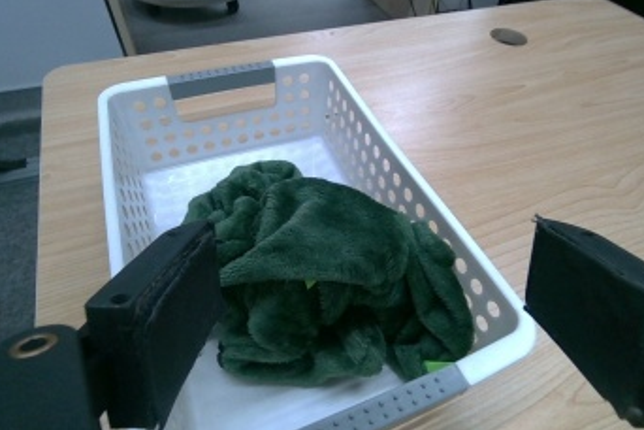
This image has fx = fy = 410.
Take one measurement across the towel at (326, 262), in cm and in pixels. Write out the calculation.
Physical size ≈ 10.7 cm
Edges: (306, 177), (353, 375)
Apparent size = √((353 − 306)² + (375 − 177)²) = 204 px
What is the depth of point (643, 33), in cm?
56.9
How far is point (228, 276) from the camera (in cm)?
18.7
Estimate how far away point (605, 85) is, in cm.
47.0
